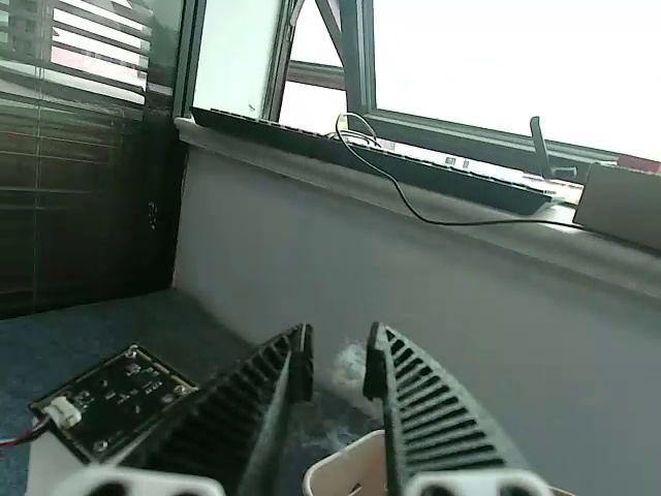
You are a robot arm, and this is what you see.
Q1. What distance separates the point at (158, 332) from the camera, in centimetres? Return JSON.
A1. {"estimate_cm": 63.0}

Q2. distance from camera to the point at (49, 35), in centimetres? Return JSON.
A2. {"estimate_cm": 52.7}

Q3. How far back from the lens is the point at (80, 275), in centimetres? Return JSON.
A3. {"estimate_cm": 63.9}

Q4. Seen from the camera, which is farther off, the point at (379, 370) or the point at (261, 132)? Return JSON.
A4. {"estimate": "point at (261, 132)"}

